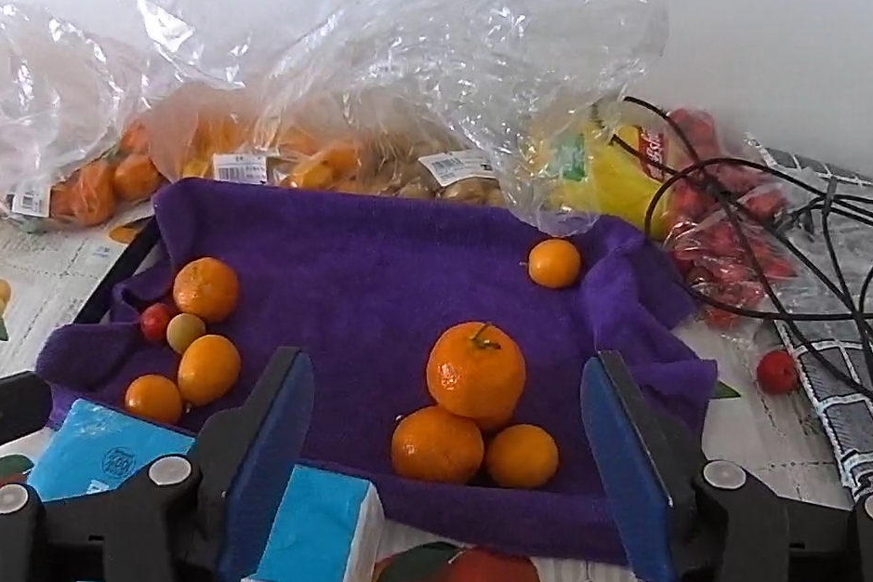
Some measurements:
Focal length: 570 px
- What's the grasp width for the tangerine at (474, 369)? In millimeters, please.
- Approximately 44 mm.
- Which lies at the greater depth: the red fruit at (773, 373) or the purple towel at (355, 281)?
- The purple towel, by depth.
